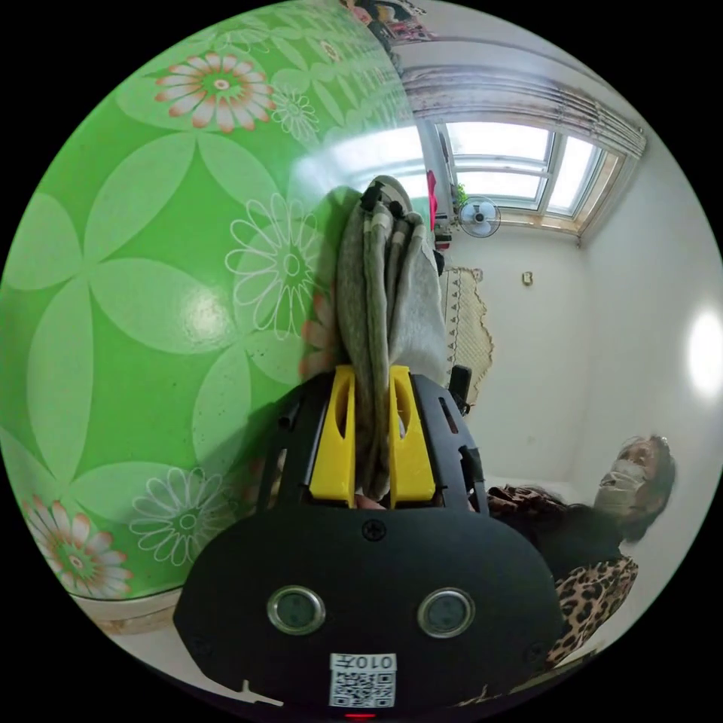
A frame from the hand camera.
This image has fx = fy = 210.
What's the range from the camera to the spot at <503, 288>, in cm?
278.3 centimeters.

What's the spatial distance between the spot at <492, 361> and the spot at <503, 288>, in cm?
118.1 centimeters.

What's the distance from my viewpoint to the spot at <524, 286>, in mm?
2633 millimeters.

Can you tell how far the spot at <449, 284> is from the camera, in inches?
119.1 inches.

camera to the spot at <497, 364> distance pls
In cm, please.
288.4 centimeters.

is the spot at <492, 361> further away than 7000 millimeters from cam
No.

